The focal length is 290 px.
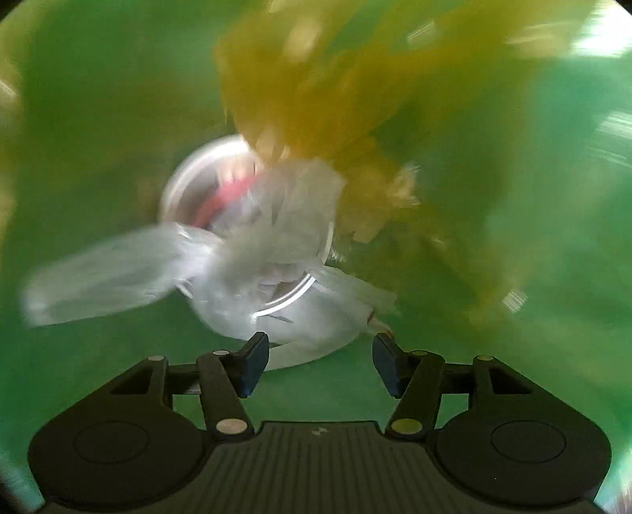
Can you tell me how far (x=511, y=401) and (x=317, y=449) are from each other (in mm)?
47

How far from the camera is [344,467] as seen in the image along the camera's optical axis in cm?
4.4

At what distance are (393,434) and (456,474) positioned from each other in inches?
0.68

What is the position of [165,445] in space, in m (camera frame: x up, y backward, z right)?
(-0.037, -0.045, -0.030)

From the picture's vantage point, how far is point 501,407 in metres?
0.053

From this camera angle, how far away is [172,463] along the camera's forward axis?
0.132 feet

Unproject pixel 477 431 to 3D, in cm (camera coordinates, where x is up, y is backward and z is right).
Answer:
(-3.6, -4.8, 3.4)

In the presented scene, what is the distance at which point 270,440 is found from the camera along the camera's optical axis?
2.01 inches

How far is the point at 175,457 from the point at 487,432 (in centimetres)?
6.3

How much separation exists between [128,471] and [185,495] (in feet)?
0.040

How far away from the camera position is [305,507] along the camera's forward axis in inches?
1.37

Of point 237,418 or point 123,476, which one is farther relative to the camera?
point 237,418

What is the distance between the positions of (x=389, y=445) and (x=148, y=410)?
5.4 cm

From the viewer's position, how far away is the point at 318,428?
0.180 feet

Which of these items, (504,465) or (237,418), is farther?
(237,418)

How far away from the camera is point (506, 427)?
4.7 cm

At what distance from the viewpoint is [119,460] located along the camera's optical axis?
3.7 cm

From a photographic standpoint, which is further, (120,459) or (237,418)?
(237,418)

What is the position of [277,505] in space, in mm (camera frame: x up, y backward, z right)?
(-39, -35, -6)

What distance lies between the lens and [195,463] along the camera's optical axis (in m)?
0.042
